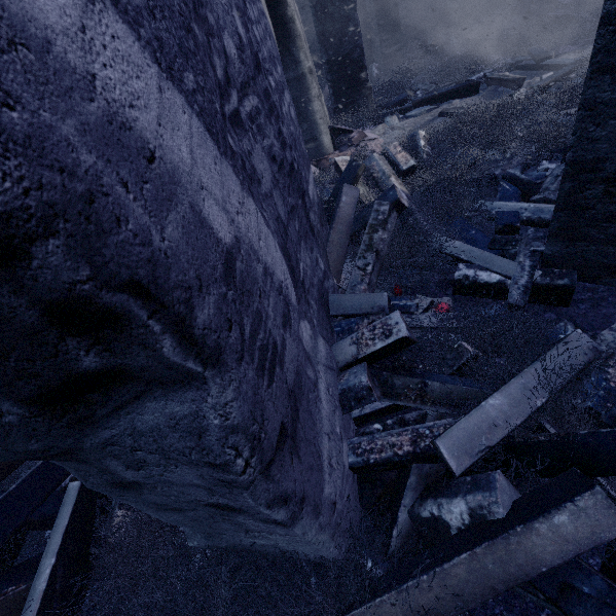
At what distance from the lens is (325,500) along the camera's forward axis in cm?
153

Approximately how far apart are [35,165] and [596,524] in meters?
2.00

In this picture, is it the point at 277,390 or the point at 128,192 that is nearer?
the point at 128,192

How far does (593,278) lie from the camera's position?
2.64m

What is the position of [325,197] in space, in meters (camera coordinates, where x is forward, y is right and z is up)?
(4.56, 0.24, 1.52)

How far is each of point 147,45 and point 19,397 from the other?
35.6 inches

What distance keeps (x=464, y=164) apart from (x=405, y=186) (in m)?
0.74

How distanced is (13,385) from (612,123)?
3064 millimetres

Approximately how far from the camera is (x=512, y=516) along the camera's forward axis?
142 centimetres

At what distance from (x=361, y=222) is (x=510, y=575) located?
3.13m

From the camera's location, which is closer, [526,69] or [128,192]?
[128,192]

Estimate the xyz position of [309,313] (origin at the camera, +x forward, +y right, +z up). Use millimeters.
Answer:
(2256, 8, -35)

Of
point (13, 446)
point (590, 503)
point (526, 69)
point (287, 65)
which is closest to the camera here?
point (13, 446)

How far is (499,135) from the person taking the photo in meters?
4.39

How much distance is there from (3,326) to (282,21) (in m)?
6.01

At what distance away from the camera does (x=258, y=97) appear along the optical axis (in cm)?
212

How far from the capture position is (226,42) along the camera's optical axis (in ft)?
5.59

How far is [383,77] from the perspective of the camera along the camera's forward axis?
29.2ft

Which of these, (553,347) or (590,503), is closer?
(590,503)

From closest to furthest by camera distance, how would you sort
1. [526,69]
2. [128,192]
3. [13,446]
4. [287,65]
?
[128,192] → [13,446] → [287,65] → [526,69]

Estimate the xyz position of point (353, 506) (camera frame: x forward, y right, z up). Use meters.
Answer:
(1.79, 0.25, -1.09)

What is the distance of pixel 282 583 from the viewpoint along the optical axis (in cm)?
164

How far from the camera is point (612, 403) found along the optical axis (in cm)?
175
